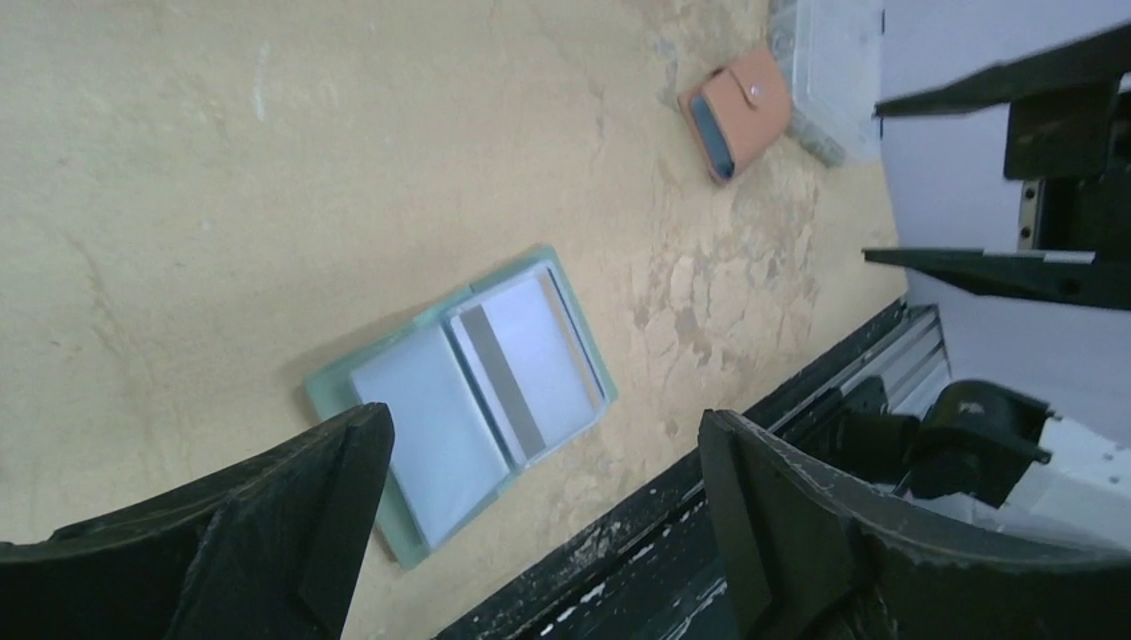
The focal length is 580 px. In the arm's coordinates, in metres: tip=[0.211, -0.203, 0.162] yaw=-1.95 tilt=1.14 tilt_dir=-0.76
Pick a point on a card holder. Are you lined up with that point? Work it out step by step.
Card holder: at (736, 110)
Where the gripper would land if lowered straight down: (350, 415)
Error right in the picture ≈ 0.255 m
Error up in the picture ≈ 0.228 m
Picture right, in the arm's axes = (cos(yaw), sin(yaw)) = (cos(-1.95), sin(-1.95)) = (-0.370, -0.929)
Picture up, in the arm's axes = (-sin(yaw), cos(yaw)) = (0.929, -0.370)
Move = error right * picture right + error up * picture up = 0.255 * (-0.370, -0.929) + 0.228 * (0.929, -0.370) = (0.117, -0.321) m
New position = tip + move = (0.211, -0.203) + (0.117, -0.321) = (0.328, -0.524) m
Length of the move = sqrt(0.117^2 + (-0.321)^2) = 0.342 m
Lined up (within 0.02 m)? 0.342 >= 0.02, so no
